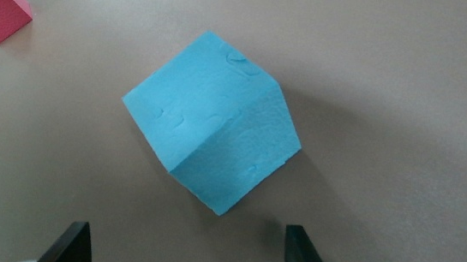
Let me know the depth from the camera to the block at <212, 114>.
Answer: roughly 14.6 centimetres
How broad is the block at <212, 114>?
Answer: roughly 6.0 centimetres
